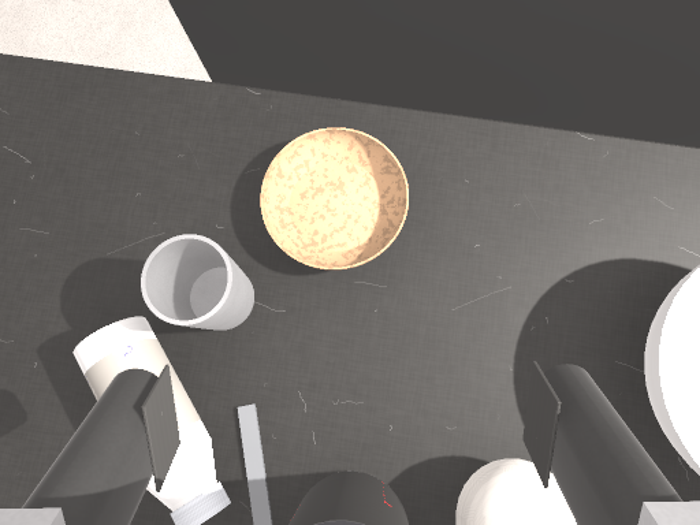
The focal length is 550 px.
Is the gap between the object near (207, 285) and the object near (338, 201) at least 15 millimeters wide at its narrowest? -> Yes
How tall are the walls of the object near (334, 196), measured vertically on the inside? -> 17 millimeters
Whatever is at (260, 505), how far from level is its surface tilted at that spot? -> 1°
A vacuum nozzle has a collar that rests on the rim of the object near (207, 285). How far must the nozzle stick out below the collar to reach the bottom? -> 62 millimeters
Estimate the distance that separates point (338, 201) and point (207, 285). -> 98 millimeters
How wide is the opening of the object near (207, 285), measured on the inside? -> 43 millimeters
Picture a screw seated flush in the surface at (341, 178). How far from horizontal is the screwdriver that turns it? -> 90°
